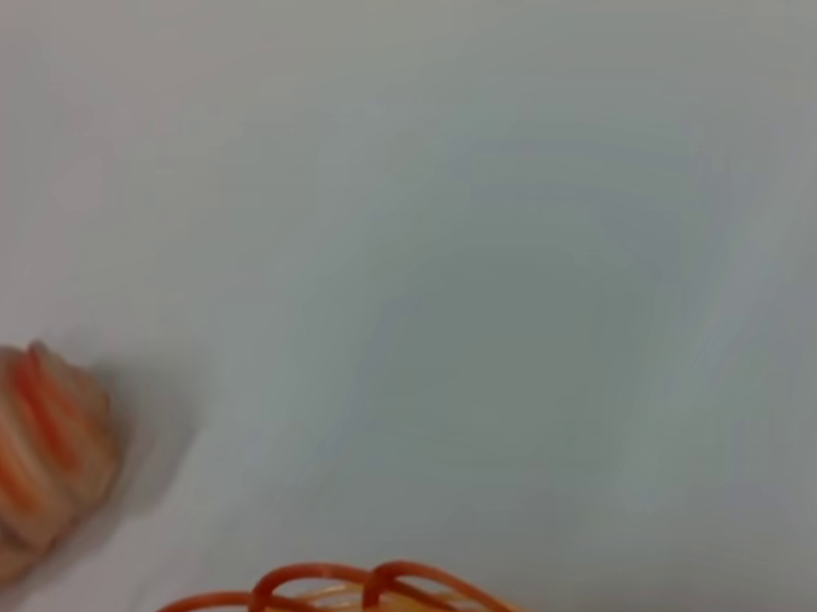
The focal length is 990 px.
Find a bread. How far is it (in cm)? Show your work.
Location: (22, 452)
Opposite edges: (34, 343), (34, 565)
Size in the image = 565 − 343 = 222 px
Actual size ≈ 6.8 cm
Depth = focal length × actual size ÷ size in the image = 990 × 6.8 ÷ 222 = 30.3 cm
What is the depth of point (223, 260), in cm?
34.3
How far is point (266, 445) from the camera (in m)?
0.302
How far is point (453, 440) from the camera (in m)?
0.280
